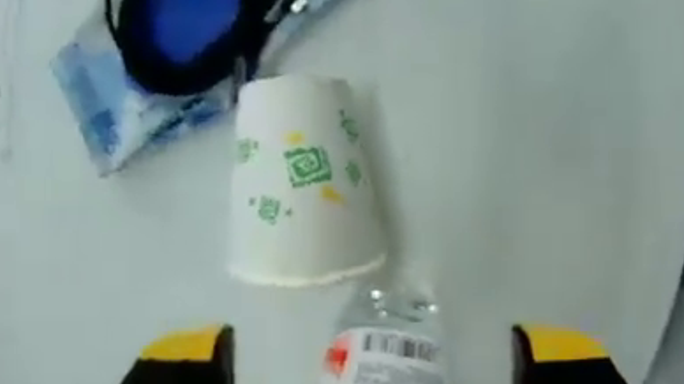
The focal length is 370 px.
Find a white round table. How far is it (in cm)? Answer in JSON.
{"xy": [549, 18], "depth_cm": 17.4}
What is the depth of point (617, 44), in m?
0.171
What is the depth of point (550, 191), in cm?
18.7
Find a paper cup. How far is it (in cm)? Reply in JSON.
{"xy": [305, 203], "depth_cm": 14.2}
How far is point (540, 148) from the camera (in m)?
0.185
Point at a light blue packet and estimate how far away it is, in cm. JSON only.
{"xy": [115, 115], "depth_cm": 19.7}
